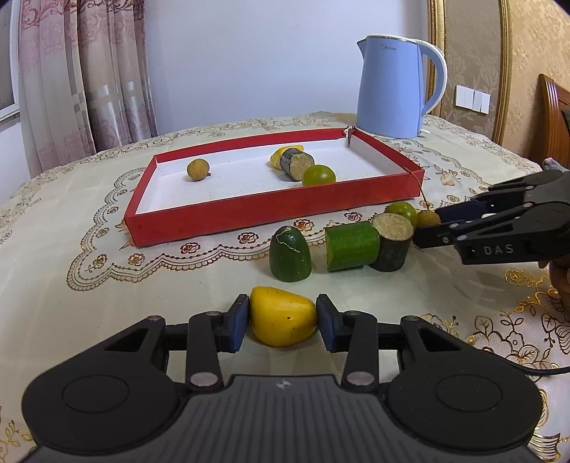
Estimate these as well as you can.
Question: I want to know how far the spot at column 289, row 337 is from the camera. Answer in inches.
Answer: Estimated at 5.2 inches.

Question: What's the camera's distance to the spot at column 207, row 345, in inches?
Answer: It's about 3.0 inches away.

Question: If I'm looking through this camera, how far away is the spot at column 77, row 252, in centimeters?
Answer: Approximately 22.4 centimeters.

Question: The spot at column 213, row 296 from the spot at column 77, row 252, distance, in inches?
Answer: Around 7.0 inches, point to point.

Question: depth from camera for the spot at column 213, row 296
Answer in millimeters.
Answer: Somewhere near 184 millimeters.

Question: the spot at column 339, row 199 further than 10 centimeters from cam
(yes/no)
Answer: yes

